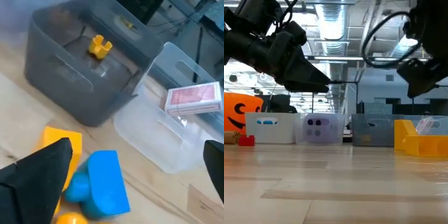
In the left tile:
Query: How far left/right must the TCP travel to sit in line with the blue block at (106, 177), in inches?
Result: That's 0.9 inches left.
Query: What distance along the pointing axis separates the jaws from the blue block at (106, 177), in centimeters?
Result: 6.9 centimeters or so.
